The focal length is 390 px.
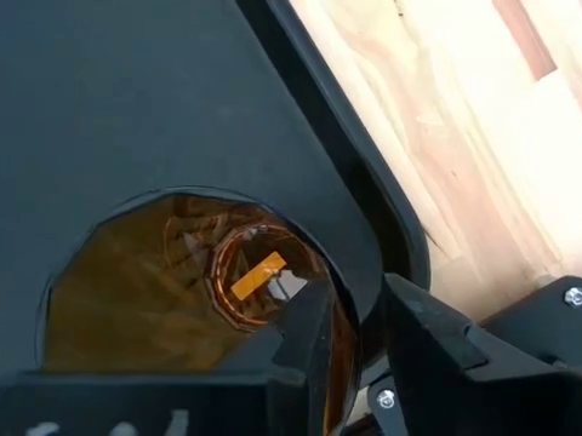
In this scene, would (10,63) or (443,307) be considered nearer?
(443,307)

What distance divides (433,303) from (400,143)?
0.15 metres

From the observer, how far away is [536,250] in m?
0.21

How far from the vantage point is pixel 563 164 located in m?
0.21

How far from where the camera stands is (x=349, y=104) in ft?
0.68

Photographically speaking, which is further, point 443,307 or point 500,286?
point 500,286

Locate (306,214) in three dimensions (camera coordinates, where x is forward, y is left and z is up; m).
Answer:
(0.214, -0.009, 0.002)

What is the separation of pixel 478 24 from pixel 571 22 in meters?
0.05

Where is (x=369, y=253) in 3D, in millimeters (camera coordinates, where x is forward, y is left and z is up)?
(210, -42, -19)

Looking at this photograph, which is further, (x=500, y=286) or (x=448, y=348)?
(x=500, y=286)

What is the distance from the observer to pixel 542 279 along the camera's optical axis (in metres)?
0.21

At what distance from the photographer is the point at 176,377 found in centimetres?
3.6

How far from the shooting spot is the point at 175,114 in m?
0.22

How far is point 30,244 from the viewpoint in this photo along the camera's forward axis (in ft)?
0.76

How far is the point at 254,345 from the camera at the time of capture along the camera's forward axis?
0.218ft

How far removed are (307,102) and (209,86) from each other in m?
0.05

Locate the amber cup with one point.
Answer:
(188, 297)

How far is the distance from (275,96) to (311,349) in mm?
172
